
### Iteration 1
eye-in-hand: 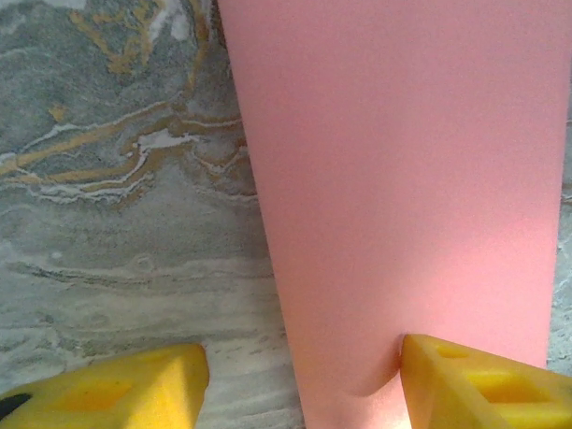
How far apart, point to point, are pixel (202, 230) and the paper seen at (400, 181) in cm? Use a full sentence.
A string stretched from pixel (202, 230) to the paper seen at (400, 181) would measure 4.9 centimeters.

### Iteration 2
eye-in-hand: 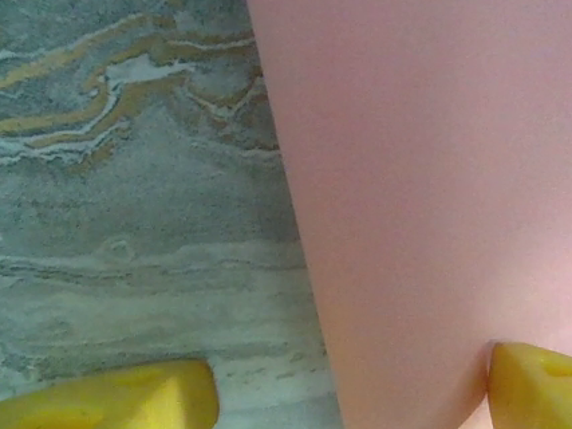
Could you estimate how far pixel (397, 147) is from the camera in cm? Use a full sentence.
The picture puts pixel (397, 147) at a depth of 8.2 centimeters.
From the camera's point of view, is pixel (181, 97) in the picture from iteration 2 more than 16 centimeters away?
no
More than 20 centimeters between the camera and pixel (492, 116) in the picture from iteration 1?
no
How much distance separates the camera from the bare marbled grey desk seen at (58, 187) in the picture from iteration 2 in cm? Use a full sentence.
The depth of the bare marbled grey desk seen at (58, 187) in the picture from iteration 2 is 7.8 centimeters.
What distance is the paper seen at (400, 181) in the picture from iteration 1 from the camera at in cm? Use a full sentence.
The paper seen at (400, 181) in the picture from iteration 1 lies at roughly 9.0 centimeters from the camera.
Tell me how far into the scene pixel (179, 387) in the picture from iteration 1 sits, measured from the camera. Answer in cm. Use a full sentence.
Pixel (179, 387) in the picture from iteration 1 is at a depth of 8.0 centimeters.
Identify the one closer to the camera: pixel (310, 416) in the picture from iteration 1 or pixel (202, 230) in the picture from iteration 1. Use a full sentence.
Of pixel (310, 416) in the picture from iteration 1 and pixel (202, 230) in the picture from iteration 1, the shallower in depth is pixel (202, 230) in the picture from iteration 1.
